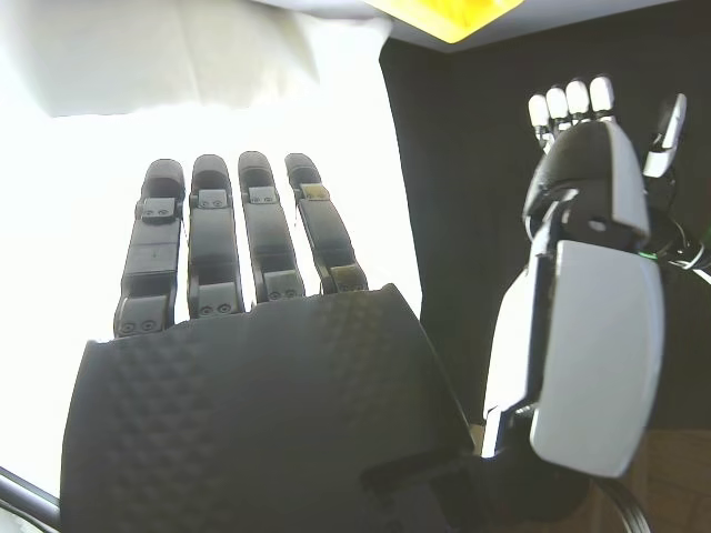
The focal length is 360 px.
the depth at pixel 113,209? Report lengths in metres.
about 0.374 metres

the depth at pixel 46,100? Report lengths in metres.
about 0.320 metres

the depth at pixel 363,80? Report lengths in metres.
about 0.578 metres

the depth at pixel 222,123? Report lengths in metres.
about 0.453 metres

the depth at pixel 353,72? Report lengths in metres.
about 0.563 metres

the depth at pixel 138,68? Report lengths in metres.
about 0.374 metres

